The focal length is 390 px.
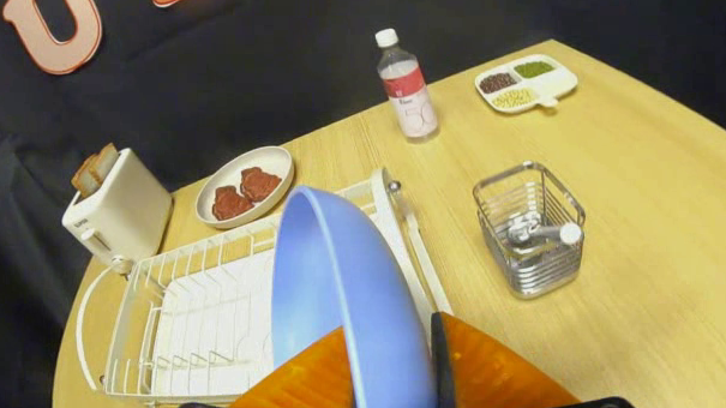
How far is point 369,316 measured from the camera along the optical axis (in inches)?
4.27

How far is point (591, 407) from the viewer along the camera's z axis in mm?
69

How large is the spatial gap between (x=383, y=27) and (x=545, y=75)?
317 mm

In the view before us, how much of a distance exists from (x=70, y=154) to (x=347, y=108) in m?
0.72

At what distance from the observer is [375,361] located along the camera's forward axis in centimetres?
9.8

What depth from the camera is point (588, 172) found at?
0.41m

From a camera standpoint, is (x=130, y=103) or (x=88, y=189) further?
(x=130, y=103)

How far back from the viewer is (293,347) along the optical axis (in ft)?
0.78

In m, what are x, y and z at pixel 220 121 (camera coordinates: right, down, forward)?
(-0.301, -0.188, 0.766)

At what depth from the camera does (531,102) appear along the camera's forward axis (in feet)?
1.73

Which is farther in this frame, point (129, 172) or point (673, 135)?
point (129, 172)

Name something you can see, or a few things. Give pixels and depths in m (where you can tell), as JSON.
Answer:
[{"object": "white toaster", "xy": [119, 207], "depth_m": 0.534}, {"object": "white wire dish rack", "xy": [185, 315]}, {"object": "small wire basket", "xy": [529, 227]}, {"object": "blue plate", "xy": [341, 309]}, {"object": "plastic bottle", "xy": [407, 87], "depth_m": 0.509}, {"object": "wooden table", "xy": [701, 237], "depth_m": 0.274}]

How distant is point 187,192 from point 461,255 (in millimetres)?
568

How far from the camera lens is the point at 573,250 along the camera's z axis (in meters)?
0.28

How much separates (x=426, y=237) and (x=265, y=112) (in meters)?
0.49

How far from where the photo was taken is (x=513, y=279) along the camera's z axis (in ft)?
1.05

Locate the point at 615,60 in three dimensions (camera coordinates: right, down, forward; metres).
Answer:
(0.588, -0.370, 0.721)

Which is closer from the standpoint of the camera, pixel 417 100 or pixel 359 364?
pixel 359 364
